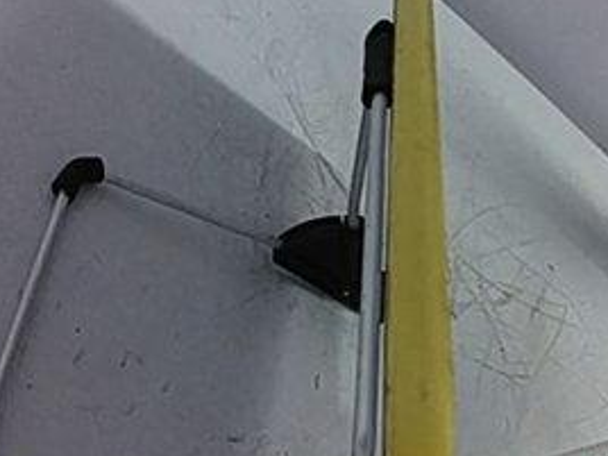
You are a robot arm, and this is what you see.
[INFO] the spot at (545,62) depth estimate (centimetres): 68
[INFO] the spot at (1,262) camera range (centimetres): 27
[INFO] 3D dist the spot at (44,341) to the spot at (345,284) (centimetres): 15
[INFO] distance to the spot at (588,105) minus distance to the spot at (423,370) (centimetres): 62
[INFO] est. distance the spot at (588,105) to the spot at (1,262) (centimetres): 58
